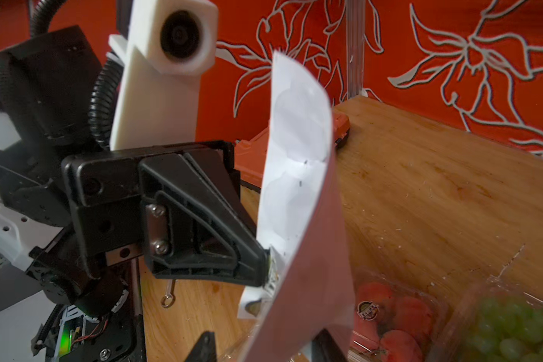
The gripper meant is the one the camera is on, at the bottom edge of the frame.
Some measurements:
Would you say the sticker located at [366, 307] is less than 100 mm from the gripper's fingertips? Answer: No
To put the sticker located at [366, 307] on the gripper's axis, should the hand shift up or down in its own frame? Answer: Down
